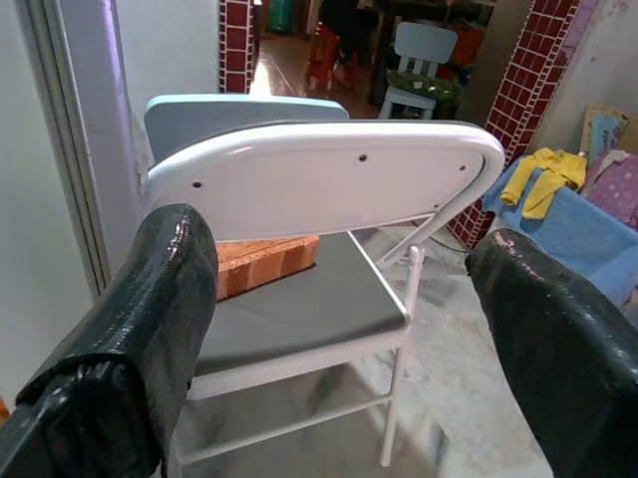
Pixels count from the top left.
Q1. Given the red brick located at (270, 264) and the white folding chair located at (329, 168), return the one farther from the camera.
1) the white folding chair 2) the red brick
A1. 2) the red brick

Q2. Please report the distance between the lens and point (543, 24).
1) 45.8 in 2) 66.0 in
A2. 1) 45.8 in

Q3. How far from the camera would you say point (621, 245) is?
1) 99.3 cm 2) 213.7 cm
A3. 1) 99.3 cm

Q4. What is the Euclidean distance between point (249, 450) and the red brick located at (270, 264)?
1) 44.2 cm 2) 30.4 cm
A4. 1) 44.2 cm

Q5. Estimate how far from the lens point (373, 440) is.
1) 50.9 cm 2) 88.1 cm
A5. 2) 88.1 cm

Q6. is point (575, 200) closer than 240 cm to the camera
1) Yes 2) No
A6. 1) Yes

